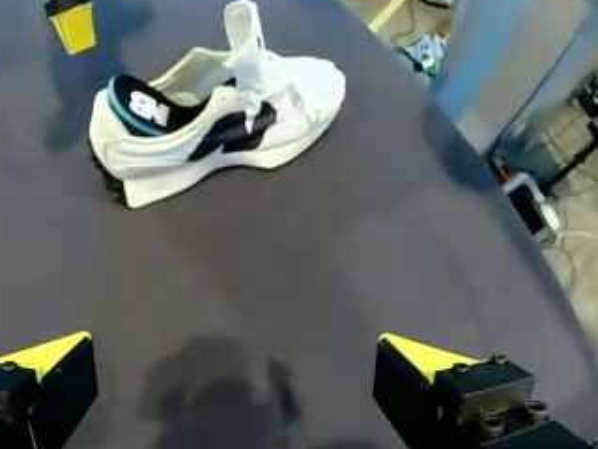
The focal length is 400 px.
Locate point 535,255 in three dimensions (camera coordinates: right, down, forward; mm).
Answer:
(308, 45, 445)

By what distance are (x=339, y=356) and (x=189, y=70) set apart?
0.307m

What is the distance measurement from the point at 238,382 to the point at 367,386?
4.74 inches

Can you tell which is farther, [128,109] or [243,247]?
[243,247]

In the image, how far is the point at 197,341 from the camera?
341mm

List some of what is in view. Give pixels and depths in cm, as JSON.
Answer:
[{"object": "shoe", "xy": [213, 107], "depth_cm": 32.1}]

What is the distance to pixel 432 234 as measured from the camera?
430mm

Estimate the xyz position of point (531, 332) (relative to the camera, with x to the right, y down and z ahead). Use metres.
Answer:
(0.281, 0.131, 0.402)

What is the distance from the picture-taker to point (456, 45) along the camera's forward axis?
0.774 meters

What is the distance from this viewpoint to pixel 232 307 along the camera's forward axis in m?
0.360

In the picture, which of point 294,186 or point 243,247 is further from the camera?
point 294,186

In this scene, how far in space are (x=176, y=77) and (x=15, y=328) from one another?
29.8 cm

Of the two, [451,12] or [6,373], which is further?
[451,12]

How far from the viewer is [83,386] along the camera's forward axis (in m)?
0.086

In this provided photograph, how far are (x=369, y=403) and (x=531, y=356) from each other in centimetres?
21.2

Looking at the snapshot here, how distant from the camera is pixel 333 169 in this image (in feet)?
1.455

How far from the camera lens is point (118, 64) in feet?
1.507

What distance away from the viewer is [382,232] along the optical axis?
42.0 cm
